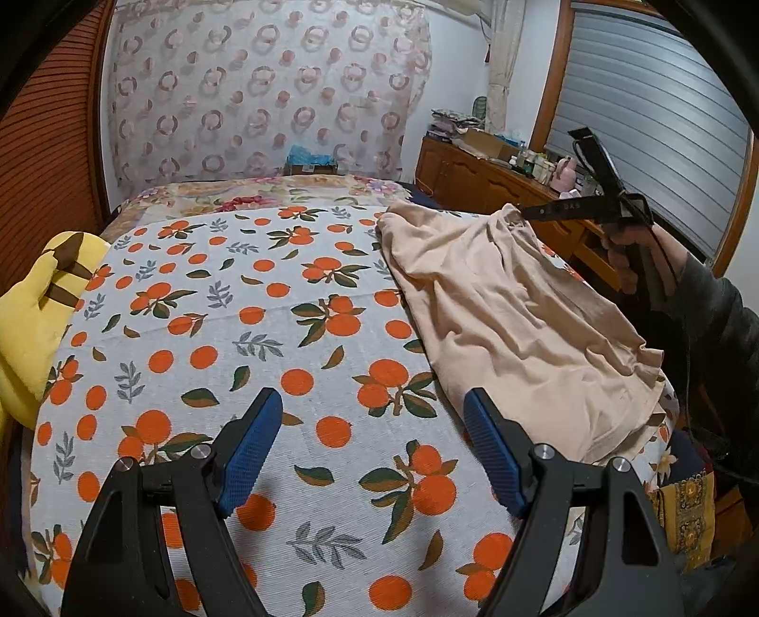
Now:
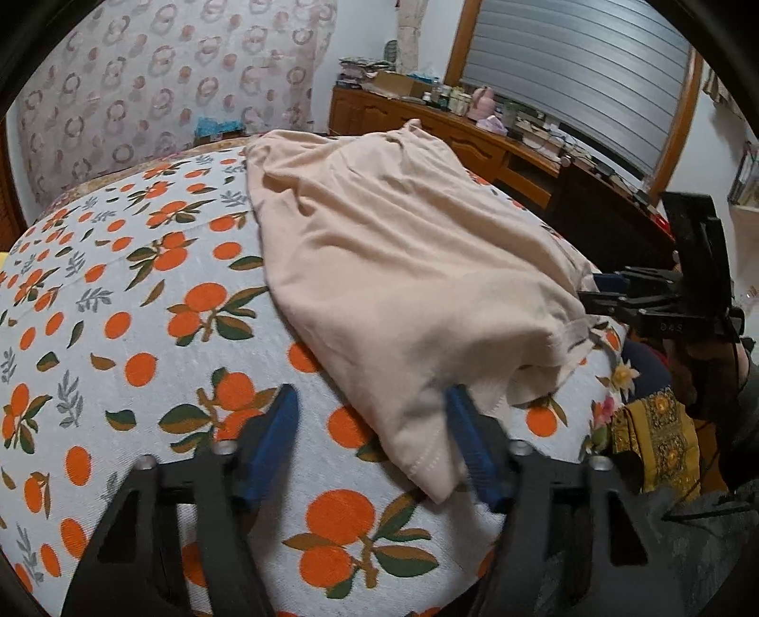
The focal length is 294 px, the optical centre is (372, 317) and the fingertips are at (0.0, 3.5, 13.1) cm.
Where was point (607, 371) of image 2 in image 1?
[657, 458]
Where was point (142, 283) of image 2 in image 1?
[317, 343]
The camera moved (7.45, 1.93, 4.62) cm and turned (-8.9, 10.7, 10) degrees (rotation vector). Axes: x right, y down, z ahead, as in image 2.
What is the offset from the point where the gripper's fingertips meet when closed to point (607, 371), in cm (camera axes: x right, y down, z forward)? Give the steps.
In image 1: (657, 458)
Lens distortion: too large to triangulate
Depth ≈ 17.2 cm
Right of the camera ≈ 18.5 cm
Down from the camera ≈ 4.2 cm
Offset = (right, down, depth) - fingertips = (18.5, 4.2, 17.2) - (0.0, 3.5, 13.1) = (18.5, 0.7, 4.1) cm
Is that point where the fingertips would close? no
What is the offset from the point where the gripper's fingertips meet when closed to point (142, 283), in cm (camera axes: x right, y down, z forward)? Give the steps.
In image 1: (317, 343)
Lens distortion: too large to triangulate
Depth ≈ 14.4 cm
Right of the camera ≈ -14.8 cm
Down from the camera ≈ -2.2 cm
Offset = (right, down, depth) - fingertips = (-14.8, -2.2, 14.4) - (0.0, 3.5, 13.1) = (-14.8, -5.7, 1.3) cm
Is that point where the fingertips would close? no
